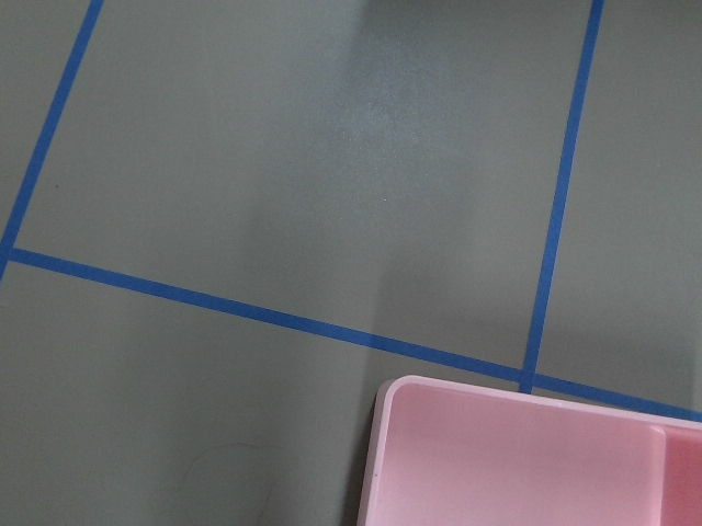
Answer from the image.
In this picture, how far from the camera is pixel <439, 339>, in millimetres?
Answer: 385 mm
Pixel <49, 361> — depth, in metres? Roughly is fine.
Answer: 0.36 m
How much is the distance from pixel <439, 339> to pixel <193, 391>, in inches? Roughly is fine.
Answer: 7 in
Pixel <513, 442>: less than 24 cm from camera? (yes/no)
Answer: No
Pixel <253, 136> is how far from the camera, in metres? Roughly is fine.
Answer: 0.40 m
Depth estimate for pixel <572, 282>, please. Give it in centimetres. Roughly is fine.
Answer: 40 cm
